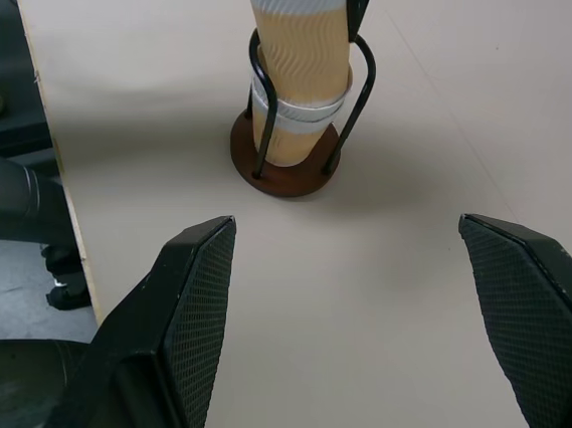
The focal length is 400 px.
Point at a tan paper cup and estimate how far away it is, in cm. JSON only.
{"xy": [299, 5], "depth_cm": 22.1}
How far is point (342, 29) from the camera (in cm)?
24.7
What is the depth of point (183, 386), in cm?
6.3
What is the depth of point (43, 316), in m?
0.923
